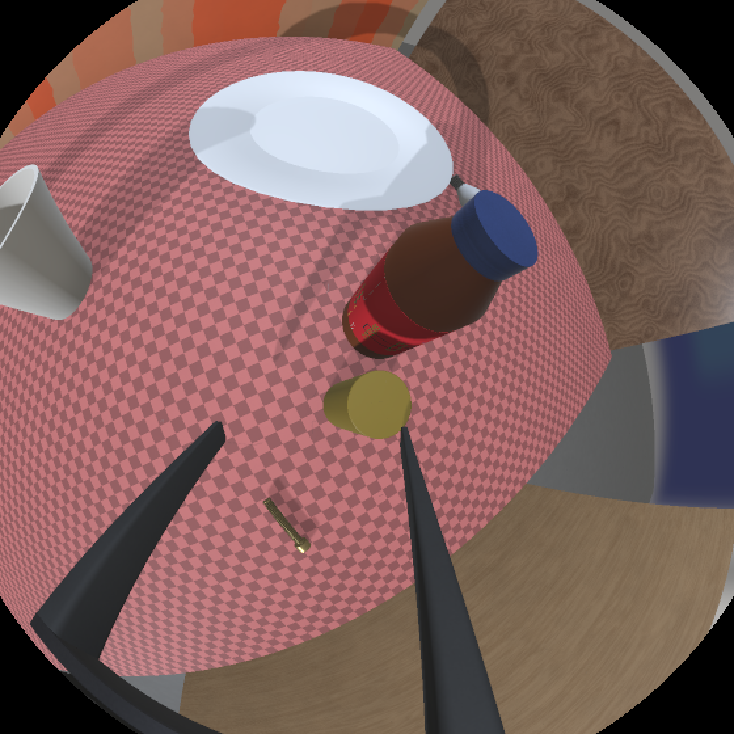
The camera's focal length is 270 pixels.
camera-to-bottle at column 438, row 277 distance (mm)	87
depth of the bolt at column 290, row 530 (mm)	136
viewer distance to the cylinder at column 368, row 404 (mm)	111
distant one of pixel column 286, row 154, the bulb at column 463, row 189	bulb at column 463, row 189
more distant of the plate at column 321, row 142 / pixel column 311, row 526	plate at column 321, row 142
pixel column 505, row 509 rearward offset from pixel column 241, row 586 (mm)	479
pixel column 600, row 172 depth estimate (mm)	241
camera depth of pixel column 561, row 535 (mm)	402
